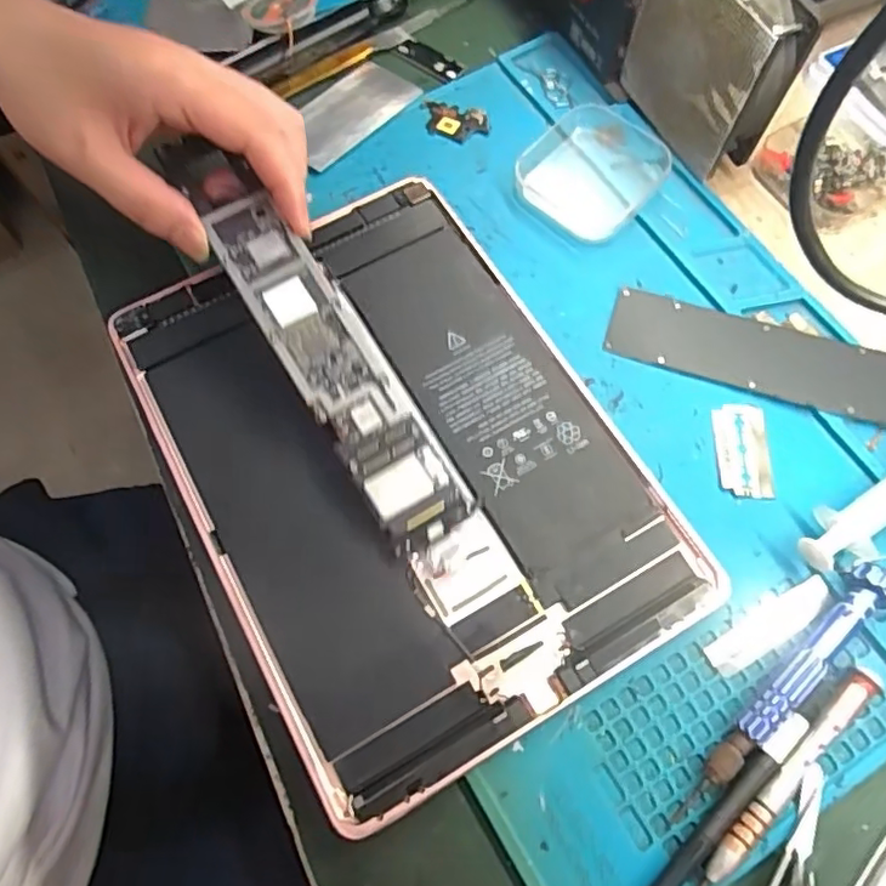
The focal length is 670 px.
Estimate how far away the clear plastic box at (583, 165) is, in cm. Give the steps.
Opposite edges: (643, 127), (552, 223)
Physical size ≈ 6.8 cm
Size in pixels = √((643 − 552)² + (223 − 127)²) = 132 px
Depth = focal length × physical size / size in pixels = 670 × 6.8 / 132 = 34.5 cm
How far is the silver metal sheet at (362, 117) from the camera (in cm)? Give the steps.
Opposite edges: (309, 167), (417, 86)
Physical size ≈ 7.6 cm
Size in pixels = √((417 − 309)² + (167 − 86)²) = 135 px
Depth = focal length × physical size / size in pixels = 670 × 7.6 / 135 = 37.7 cm
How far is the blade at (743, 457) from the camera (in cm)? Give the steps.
Opposite edges: (736, 404), (748, 498)
Physical size ≈ 4.1 cm
Size in pixels = √((748 − 736)² + (498 − 404)²) = 95 px
Depth = focal length × physical size / size in pixels = 670 × 4.1 / 95 = 28.9 cm
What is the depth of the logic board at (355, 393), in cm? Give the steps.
Opposite edges: (230, 202), (442, 534)
Physical size ≈ 16.8 cm
Size in pixels = √((442 − 230)² + (534 − 202)²) = 394 px
Depth = focal length × physical size / size in pixels = 670 × 16.8 / 394 = 28.6 cm
